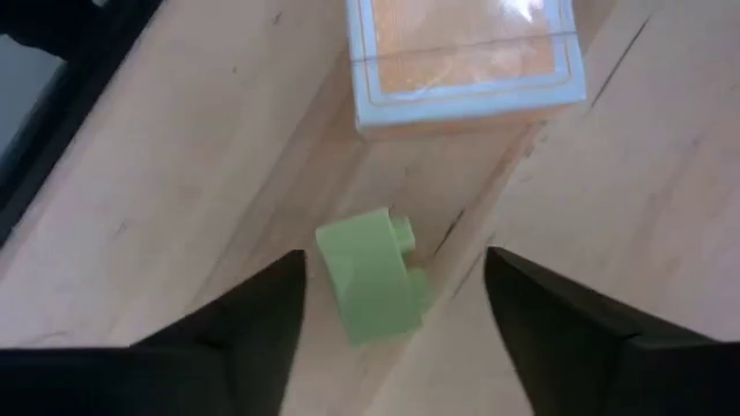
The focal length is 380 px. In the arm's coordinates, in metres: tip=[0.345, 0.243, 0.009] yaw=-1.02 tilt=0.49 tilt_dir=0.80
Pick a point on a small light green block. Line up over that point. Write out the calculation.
Small light green block: at (372, 277)
Going straight down, the gripper lands at: (404, 269)
Offset right in the image ≈ -0.007 m
Offset up in the image ≈ -0.002 m
Image right, in the arm's axes = (cos(yaw), sin(yaw)) = (cos(-1.02), sin(-1.02)) = (0.523, -0.852)
Image up, in the arm's axes = (-sin(yaw), cos(yaw)) = (0.852, 0.523)
Move = offset right × image right + offset up × image up = -0.007 × (0.523, -0.852) + (-0.002) × (0.852, 0.523) = (-0.005, 0.005) m
Goal = tip + move = (0.345, 0.243) + (-0.005, 0.005) = (0.340, 0.248) m
Distance to move = √((-0.005)² + 0.005²) = 0.007 m
Lined up before the move (within 0.02 m)? 0.007 < 0.02, so yes
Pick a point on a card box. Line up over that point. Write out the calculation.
Card box: at (463, 58)
Going straight down, the gripper lands at: (404, 269)
Offset right in the image ≈ 0.018 m
Offset up in the image ≈ 0.062 m
Image right, in the arm's axes = (cos(yaw), sin(yaw)) = (cos(-1.02), sin(-1.02)) = (0.523, -0.852)
Image up, in the arm's axes = (-sin(yaw), cos(yaw)) = (0.852, 0.523)
Move = offset right × image right + offset up × image up = 0.018 × (0.523, -0.852) + 0.062 × (0.852, 0.523) = (0.062, 0.017) m
Goal = tip + move = (0.345, 0.243) + (0.062, 0.017) = (0.407, 0.260) m
Distance to move = √(0.062² + 0.017²) = 0.064 m
Lined up before the move (within 0.02 m)? 0.064 ≥ 0.02, so no
